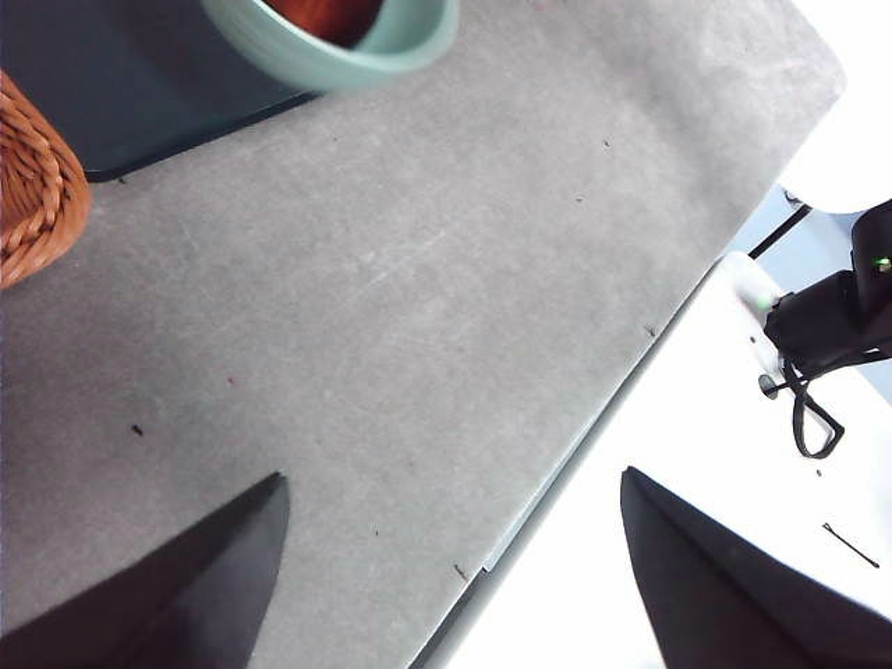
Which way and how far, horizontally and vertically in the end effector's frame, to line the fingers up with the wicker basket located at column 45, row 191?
The gripper should go 14.6 centimeters left and 4.0 centimeters up.
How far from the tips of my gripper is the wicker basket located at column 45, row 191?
Distance is 19.5 centimeters.
